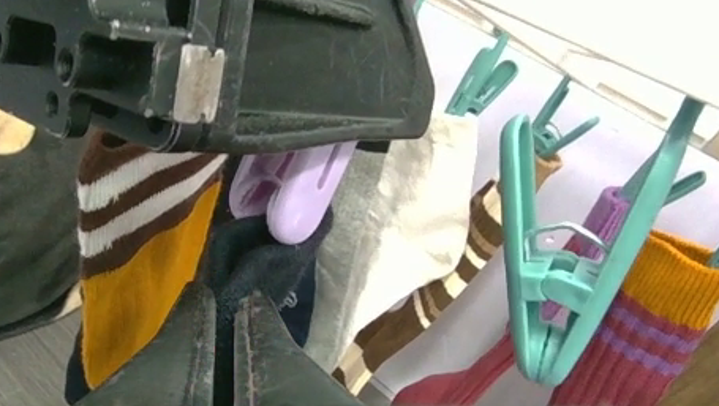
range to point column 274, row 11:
0.108 m
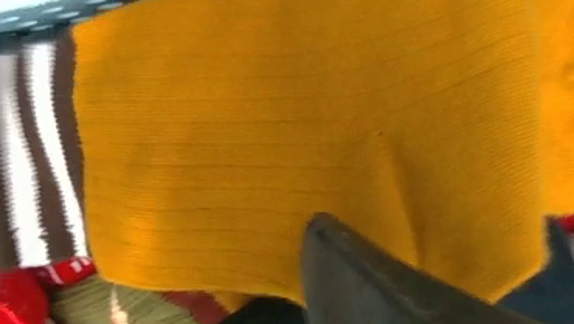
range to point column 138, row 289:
0.193 m
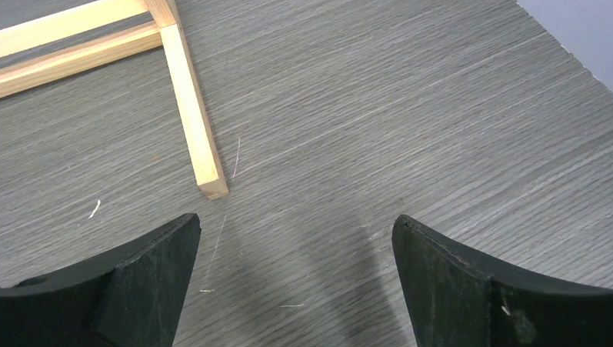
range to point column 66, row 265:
0.187 m
